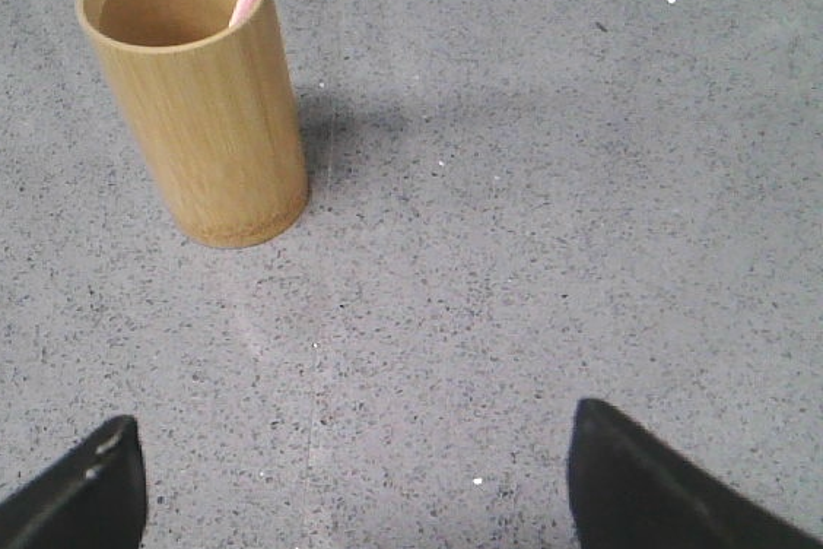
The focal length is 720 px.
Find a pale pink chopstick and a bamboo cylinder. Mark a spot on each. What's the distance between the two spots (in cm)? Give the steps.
Pale pink chopstick: pixel (247, 3), depth ≈ 29.0 cm
Bamboo cylinder: pixel (202, 88), depth ≈ 28.8 cm
Difference in the image plane ≈ 3.9 cm
Depth difference = 29.0 - 28.8 = 0.2 cm
Distance = sqrt(difference in the image plane^2 + depth difference^2) = sqrt(3.9^2 + 0.2^2) = 3.9 cm
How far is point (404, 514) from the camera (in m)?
0.30
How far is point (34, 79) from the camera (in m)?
0.47
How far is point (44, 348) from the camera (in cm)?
35.3
